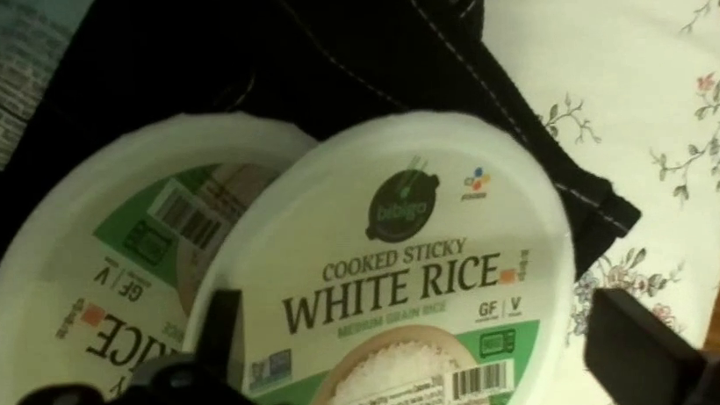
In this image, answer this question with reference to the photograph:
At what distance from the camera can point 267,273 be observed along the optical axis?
157mm

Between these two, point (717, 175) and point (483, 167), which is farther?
point (717, 175)

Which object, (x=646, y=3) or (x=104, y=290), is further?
(x=646, y=3)

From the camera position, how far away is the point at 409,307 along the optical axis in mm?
186

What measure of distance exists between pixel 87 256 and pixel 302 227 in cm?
5.4

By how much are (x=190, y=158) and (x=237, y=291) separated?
36 millimetres

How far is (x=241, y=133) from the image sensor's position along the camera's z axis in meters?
0.16

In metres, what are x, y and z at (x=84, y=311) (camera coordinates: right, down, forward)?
(-0.071, 0.028, 0.159)

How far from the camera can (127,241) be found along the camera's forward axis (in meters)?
0.16

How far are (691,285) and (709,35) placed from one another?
0.360 feet

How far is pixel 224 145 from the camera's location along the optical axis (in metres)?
0.16

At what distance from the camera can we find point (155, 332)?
17.1cm

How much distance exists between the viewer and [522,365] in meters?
0.21

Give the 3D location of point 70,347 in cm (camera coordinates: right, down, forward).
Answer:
(-7.5, 3.8, 15.9)

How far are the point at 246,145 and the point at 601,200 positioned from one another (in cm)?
14.4

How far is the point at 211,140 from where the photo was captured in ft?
0.52

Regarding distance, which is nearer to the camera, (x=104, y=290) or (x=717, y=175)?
(x=104, y=290)

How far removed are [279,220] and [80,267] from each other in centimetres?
5.2

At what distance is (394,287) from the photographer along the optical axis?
0.593 ft

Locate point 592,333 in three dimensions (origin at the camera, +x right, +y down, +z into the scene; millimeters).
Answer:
(57, 32, 164)

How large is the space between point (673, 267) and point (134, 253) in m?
0.24
